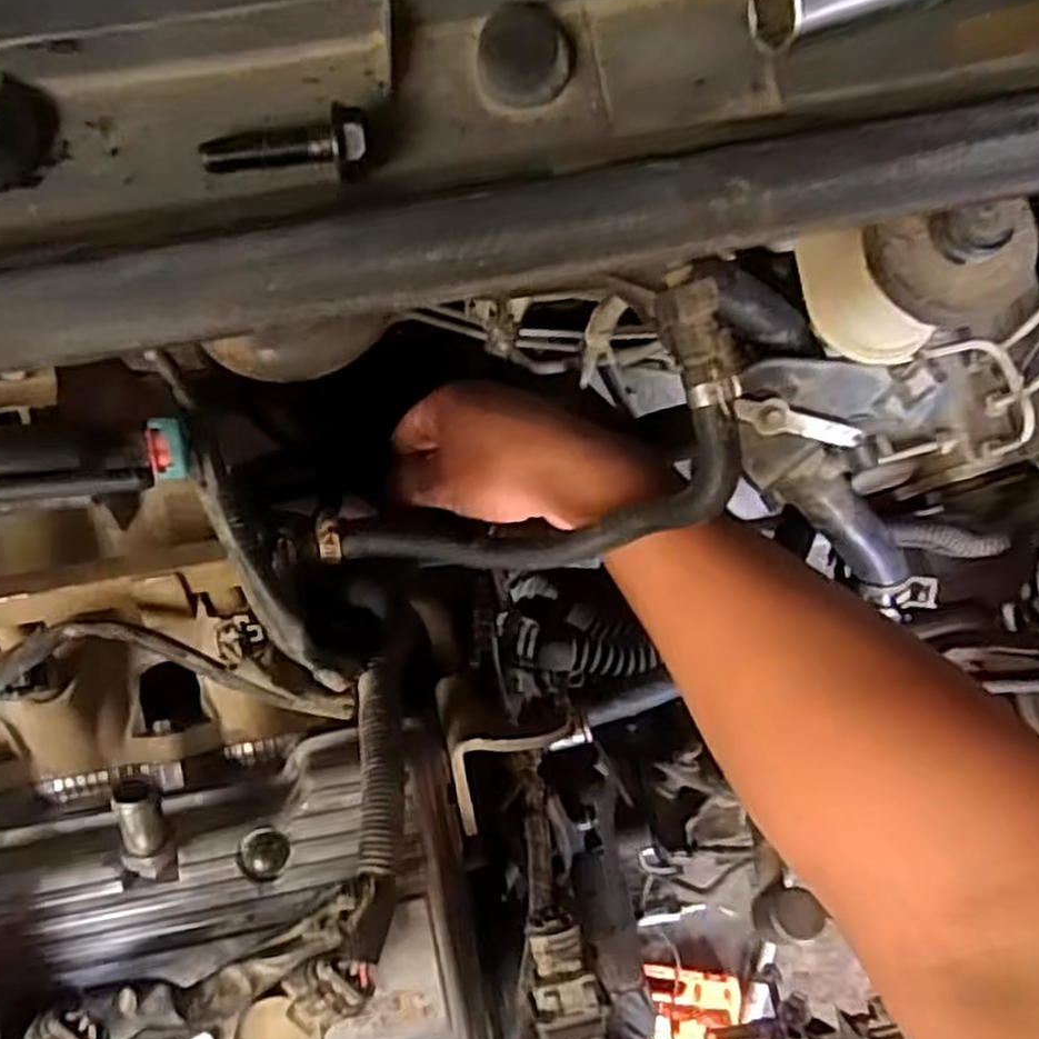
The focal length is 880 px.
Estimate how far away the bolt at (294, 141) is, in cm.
15.9
